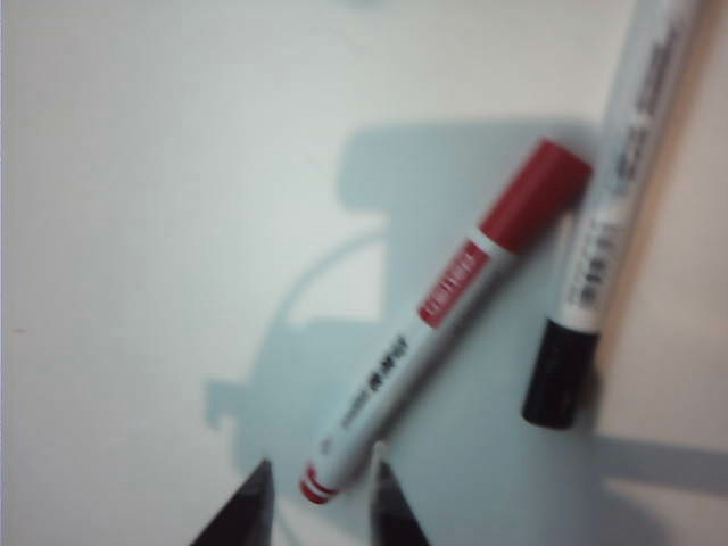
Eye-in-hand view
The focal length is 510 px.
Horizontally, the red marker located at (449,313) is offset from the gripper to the right.
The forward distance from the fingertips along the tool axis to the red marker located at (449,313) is 7 cm.
